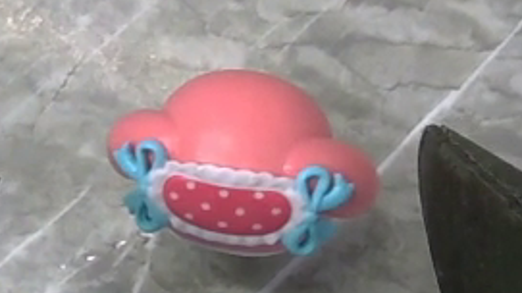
Q: Is the pink toy near [243, 162]'s width bigger than 0.1 m?
A: no
Q: distance from camera to the pink toy near [243, 162]?
A: Measured from the camera, the pink toy near [243, 162] is 0.15 m away.
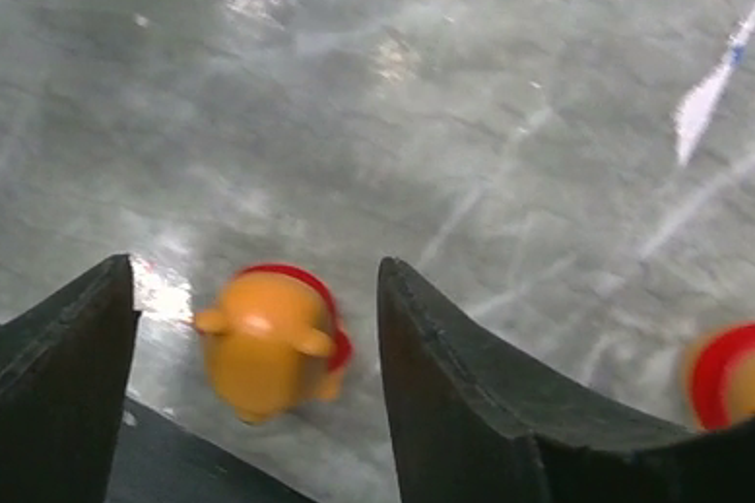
Q: Is the orange toy near [270, 342]'s width bigger than 0.013 m?
A: yes
Q: distance from camera to the orange toy near [270, 342]?
A: Measured from the camera, the orange toy near [270, 342] is 0.13 m away.
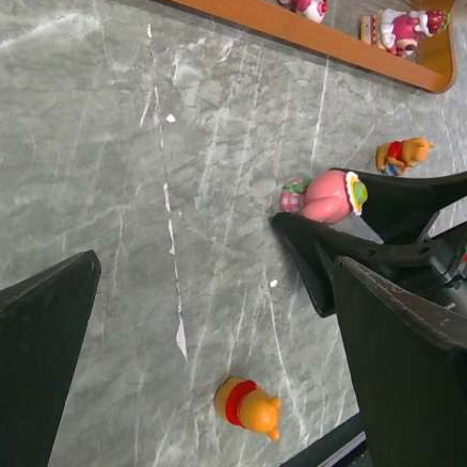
Q: distance from camera to the orange toy near [250, 408]?
A: Measured from the camera, the orange toy near [250, 408] is 0.25 m away.
